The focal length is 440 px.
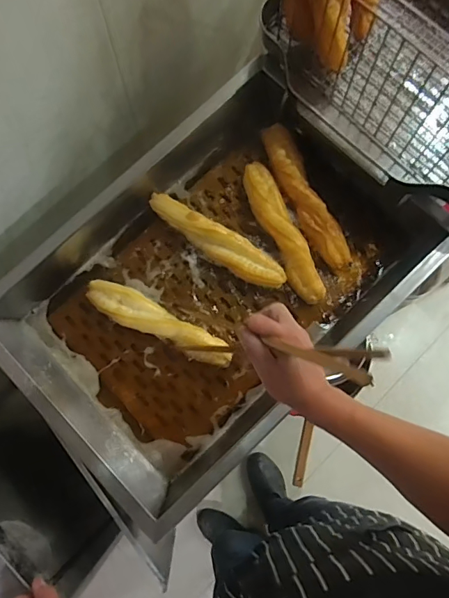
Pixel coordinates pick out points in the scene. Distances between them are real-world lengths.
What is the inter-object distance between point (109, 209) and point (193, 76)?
0.349 metres

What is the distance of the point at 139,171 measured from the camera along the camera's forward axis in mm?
841

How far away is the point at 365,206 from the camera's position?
0.872m

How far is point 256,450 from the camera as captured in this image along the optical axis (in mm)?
1344

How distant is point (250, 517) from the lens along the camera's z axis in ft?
4.281

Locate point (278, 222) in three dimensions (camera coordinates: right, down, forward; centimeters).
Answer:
(9.4, -13.5, 81.2)

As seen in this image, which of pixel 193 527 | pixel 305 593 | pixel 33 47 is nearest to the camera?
pixel 305 593

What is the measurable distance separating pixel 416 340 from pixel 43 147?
1.259m

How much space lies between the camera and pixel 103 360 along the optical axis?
78.4 cm

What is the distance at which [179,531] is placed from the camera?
4.643 ft

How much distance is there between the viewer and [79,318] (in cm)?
79.9

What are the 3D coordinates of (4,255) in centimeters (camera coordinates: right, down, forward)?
(-45.1, -8.8, 89.0)

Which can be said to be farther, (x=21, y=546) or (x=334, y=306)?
(x=334, y=306)

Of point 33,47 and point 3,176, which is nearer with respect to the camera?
point 33,47

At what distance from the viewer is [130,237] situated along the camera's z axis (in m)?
0.830

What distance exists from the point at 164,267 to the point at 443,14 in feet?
2.065

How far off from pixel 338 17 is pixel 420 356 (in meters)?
1.123

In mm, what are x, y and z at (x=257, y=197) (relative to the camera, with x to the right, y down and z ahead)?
(57, -180, 822)

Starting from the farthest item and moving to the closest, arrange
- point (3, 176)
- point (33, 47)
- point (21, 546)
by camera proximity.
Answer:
1. point (3, 176)
2. point (33, 47)
3. point (21, 546)

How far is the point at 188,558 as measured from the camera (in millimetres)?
1392

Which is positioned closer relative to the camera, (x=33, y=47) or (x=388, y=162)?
(x=33, y=47)

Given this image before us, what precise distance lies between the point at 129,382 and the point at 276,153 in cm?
49.5

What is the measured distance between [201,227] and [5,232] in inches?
15.13
